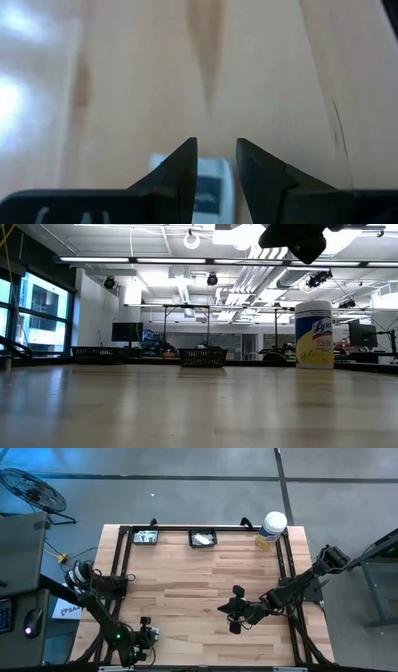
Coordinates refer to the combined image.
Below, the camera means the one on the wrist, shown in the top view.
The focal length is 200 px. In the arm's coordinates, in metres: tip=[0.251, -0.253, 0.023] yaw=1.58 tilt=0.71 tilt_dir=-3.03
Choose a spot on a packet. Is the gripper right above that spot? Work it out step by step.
Packet: at (208, 186)
Spot straight below the gripper: (218, 156)
Gap right in the picture ≈ -0.007 m
Gap up in the picture ≈ -0.019 m
Picture right, in the arm's axes = (cos(yaw), sin(yaw)) = (cos(1.58), sin(1.58)) = (-0.009, 1.000)
Picture up, in the arm's axes = (-sin(yaw), cos(yaw)) = (-1.000, -0.009)
Move = gap right * picture right + gap up * picture up = -0.007 * (-0.009, 1.000) + (-0.019) * (-1.000, -0.009) = (0.019, -0.007) m
Target = tip + move = (0.251, -0.253) + (0.019, -0.007) = (0.270, -0.260) m
Distance to move = sqrt(0.019^2 + (-0.007)^2) = 0.02025 m
Lined up (within 0.02 m)? 0.02025 >= 0.02, so no
